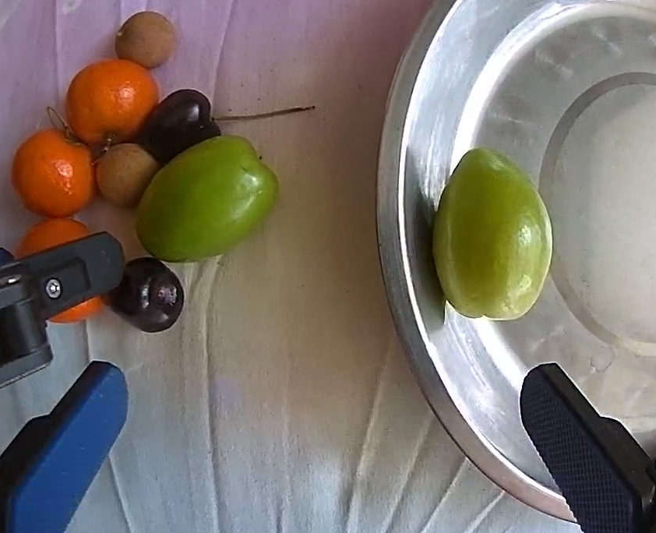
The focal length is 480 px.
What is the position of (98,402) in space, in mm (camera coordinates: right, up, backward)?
(-49, -30, -92)

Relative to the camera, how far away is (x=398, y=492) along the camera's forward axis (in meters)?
0.165

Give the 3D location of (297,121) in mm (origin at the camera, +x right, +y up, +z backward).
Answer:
(-11, 53, -169)

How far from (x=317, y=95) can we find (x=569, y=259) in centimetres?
11.1

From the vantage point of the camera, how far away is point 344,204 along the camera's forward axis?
167 millimetres

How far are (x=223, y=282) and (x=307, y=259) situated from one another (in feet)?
0.107

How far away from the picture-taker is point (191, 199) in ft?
0.480

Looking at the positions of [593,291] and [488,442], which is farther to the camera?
[593,291]

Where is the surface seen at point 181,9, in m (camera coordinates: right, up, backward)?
(-0.063, 0.108, -0.175)

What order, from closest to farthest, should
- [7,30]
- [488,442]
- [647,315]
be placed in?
[488,442] < [647,315] < [7,30]

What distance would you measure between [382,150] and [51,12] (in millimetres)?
178

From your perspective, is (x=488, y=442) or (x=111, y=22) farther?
(x=111, y=22)

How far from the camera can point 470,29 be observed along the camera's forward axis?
143 millimetres

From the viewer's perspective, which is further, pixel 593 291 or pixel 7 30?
pixel 7 30

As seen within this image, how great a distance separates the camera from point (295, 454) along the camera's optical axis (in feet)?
0.554

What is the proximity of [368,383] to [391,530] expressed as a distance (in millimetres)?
61

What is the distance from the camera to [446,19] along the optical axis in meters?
0.133

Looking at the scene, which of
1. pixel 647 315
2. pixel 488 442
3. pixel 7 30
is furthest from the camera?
pixel 7 30

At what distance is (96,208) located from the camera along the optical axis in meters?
0.177

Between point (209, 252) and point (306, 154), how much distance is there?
49mm

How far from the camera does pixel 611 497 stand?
2.59 inches

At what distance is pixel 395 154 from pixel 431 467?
11.2 cm

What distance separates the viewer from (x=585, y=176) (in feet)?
0.523
